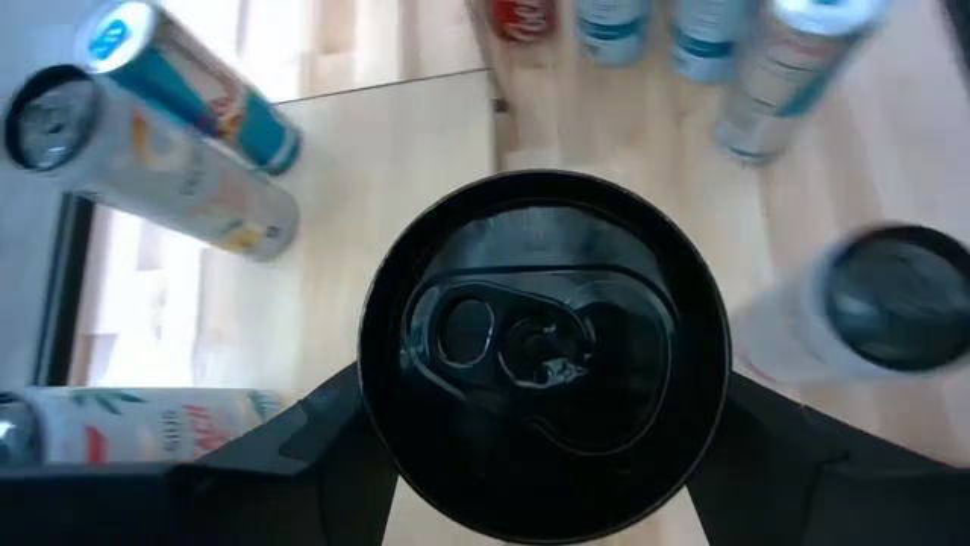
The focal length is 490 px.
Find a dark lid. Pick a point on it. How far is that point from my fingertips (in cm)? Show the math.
Where the fingertips would meet: at (535, 363), depth ≈ 11.0 cm
Dark lid: at (543, 381), depth ≈ 7.4 cm
Ahead = object depth - fingertip depth = 7.4 - 11.0 = -3.6 cm
Right of the fingertips ≈ -0.2 cm
Down from the fingertips ≈ -0.3 cm
Total distance = √(ahead² + right² + down²) = √((-3.6)² + (-0.2)² + (-0.3)²) = 3.6 cm
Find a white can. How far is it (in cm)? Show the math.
Pixel: (864, 319)
Edges: (847, 239), (857, 378)
Span in the image = √((857 - 847)² + (378 - 239)²) = 139 px
Actual span ≈ 5.2 cm
Distance from the camera = focal length · actual span / span in the image = 490 · 5.2 / 139 = 18.3 cm
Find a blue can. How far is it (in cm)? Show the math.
Pixel: (600, 23)
Edges: (579, 32), (646, 32)
Span in the image = 646 - 579 = 67 px
Actual span ≈ 4.8 cm
Distance from the camera = focal length · actual span / span in the image = 490 · 4.8 / 67 = 35.1 cm
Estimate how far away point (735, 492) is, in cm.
7.6
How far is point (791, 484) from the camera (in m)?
0.064
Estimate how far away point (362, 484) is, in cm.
7.4
